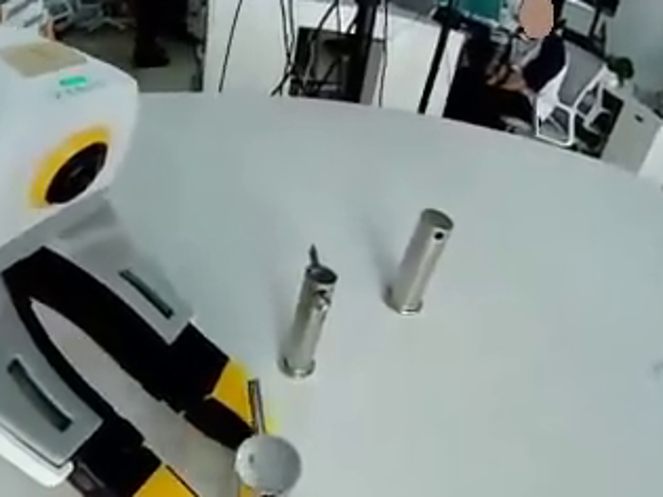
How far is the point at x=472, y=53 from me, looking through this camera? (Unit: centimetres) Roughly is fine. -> 223
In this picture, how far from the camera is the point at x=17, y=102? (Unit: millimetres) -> 76
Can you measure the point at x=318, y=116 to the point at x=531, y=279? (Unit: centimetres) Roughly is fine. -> 30
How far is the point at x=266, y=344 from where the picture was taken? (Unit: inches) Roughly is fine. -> 9
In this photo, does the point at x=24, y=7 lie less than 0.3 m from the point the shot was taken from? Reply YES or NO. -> NO
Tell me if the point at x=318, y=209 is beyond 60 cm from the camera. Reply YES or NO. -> NO
